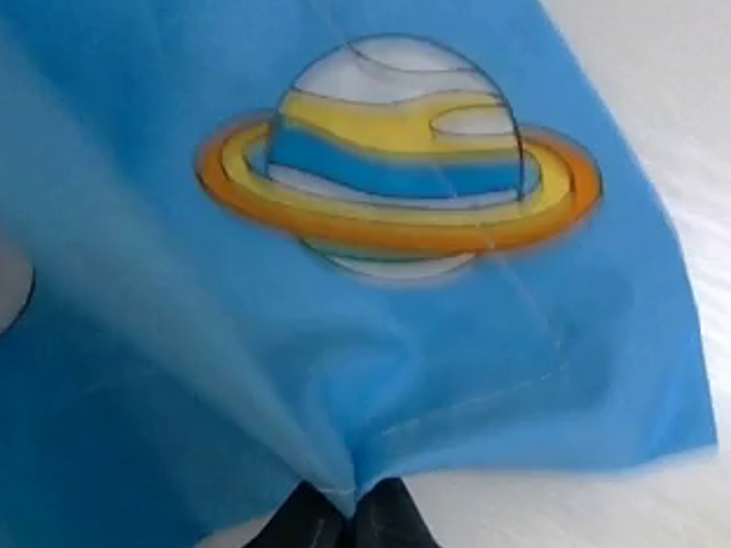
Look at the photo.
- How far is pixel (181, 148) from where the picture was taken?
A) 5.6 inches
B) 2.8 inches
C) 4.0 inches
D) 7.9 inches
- A
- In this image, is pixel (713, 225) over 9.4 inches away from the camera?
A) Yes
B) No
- B
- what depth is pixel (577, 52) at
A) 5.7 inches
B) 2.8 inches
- A
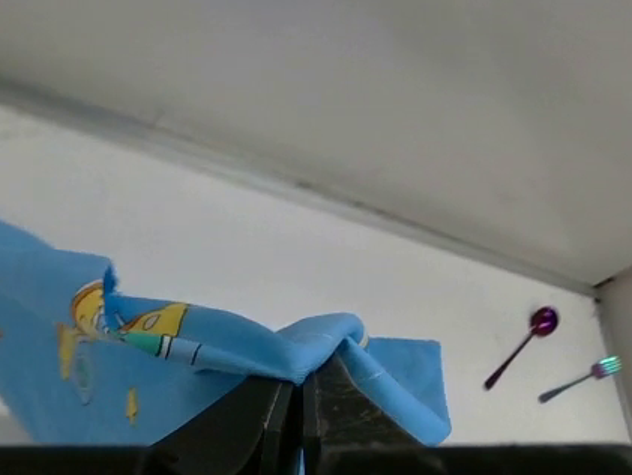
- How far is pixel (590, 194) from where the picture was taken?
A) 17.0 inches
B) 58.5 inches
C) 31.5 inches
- C
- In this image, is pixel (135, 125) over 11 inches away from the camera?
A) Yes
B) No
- A
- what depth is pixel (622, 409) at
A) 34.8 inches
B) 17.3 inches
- A
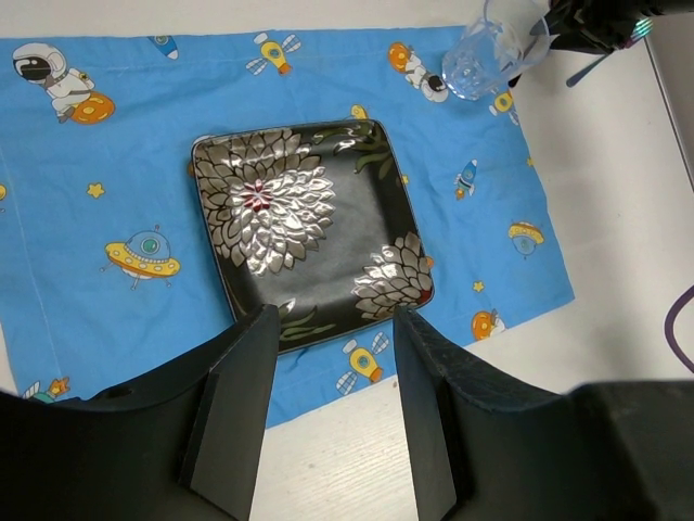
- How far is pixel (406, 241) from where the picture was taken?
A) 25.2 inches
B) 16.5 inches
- B
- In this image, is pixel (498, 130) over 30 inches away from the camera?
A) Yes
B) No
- B
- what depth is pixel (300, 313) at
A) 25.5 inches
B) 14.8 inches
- B
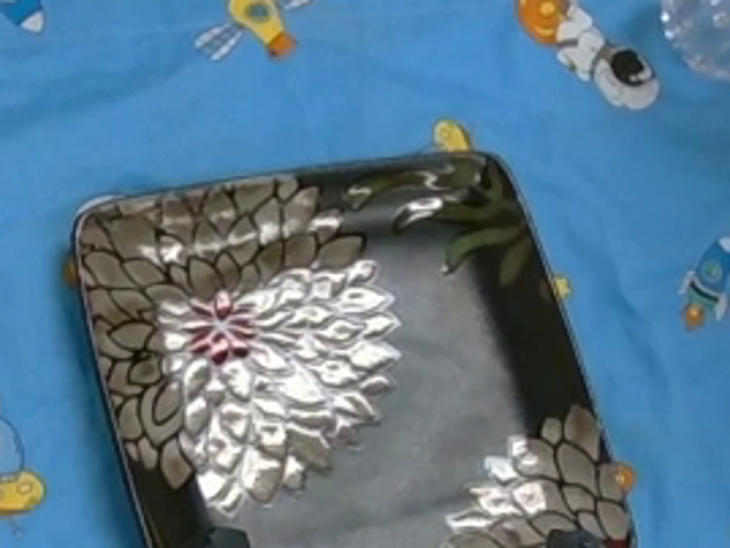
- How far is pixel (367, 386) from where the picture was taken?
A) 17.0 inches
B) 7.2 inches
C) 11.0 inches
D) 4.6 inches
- A
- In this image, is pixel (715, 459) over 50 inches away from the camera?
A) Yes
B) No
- B
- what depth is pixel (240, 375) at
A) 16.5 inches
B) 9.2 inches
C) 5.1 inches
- A
